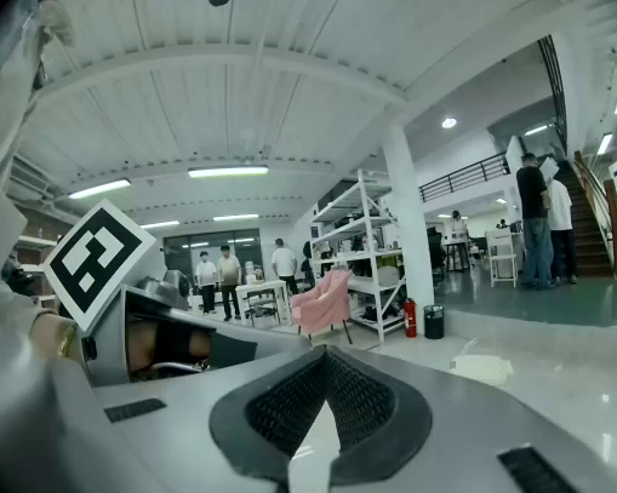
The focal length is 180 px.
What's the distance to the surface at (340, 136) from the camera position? 2.58 metres or so.
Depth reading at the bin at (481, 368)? Close to 0.52 metres.
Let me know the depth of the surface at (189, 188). That's 3.47 metres.
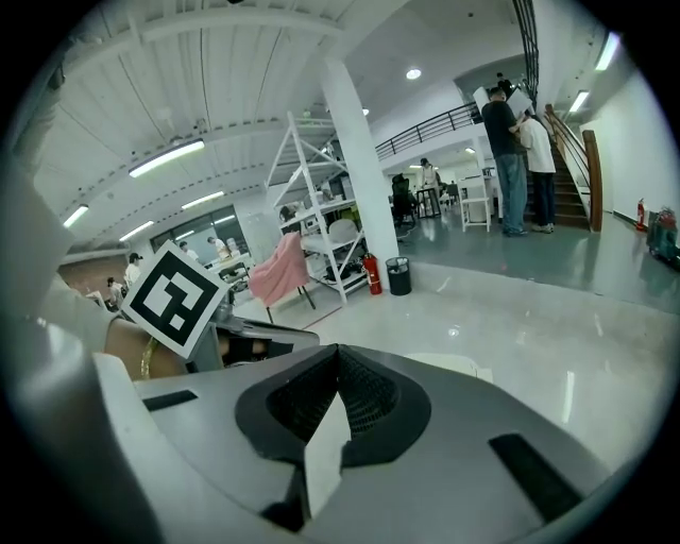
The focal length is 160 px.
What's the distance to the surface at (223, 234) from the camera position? 4.59 metres or so.
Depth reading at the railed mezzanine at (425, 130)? Close to 4.69 metres.
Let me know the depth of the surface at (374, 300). That's 1.59 metres.
